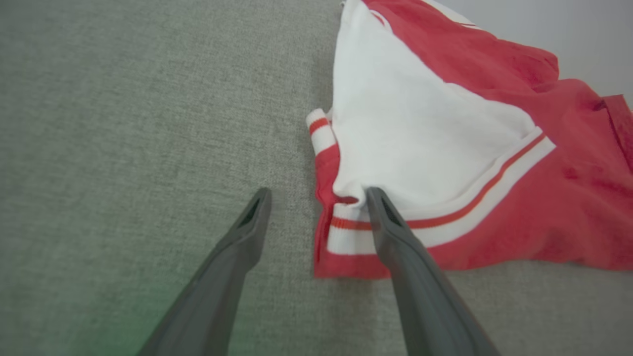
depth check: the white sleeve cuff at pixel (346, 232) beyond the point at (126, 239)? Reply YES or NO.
YES
